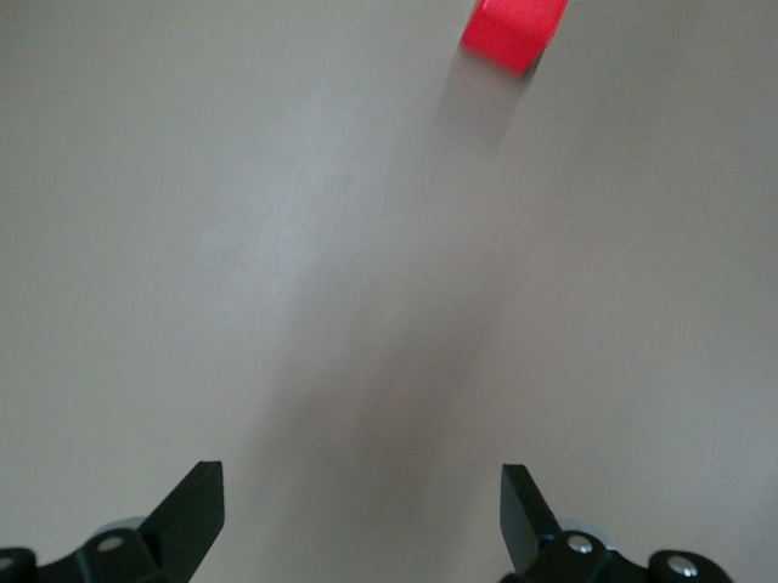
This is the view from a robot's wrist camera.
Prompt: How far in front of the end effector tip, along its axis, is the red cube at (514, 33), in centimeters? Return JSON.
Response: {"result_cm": 14.7}

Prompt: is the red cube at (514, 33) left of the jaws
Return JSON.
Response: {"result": false}

